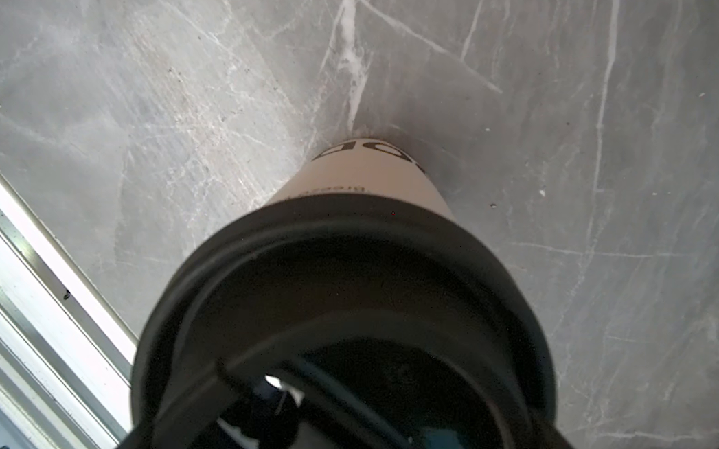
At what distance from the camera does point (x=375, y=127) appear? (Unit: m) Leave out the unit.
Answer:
0.193
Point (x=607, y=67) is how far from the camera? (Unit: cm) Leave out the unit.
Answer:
18.2
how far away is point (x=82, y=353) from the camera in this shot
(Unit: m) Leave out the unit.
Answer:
0.240
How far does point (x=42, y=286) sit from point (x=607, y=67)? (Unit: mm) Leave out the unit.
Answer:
273
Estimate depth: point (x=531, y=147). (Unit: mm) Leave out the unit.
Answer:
195
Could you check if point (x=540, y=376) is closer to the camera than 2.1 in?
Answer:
No
